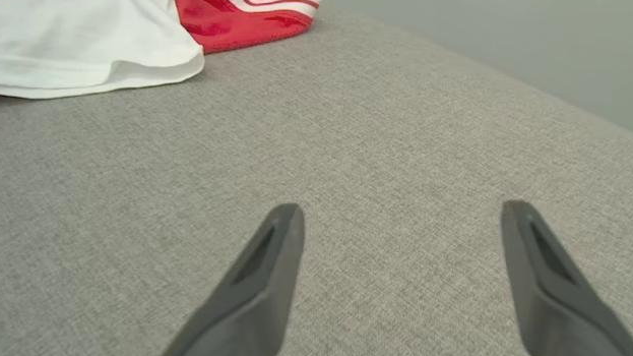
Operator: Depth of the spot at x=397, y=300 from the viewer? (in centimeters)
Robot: 17.5 centimeters
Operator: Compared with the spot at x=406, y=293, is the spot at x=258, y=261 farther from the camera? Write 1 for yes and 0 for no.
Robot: 0
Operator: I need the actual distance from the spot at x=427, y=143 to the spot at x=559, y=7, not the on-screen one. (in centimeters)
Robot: 38.9 centimeters
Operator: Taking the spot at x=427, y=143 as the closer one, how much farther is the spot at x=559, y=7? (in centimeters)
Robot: 27.6 centimeters
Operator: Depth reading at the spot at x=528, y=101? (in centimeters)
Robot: 30.6 centimeters
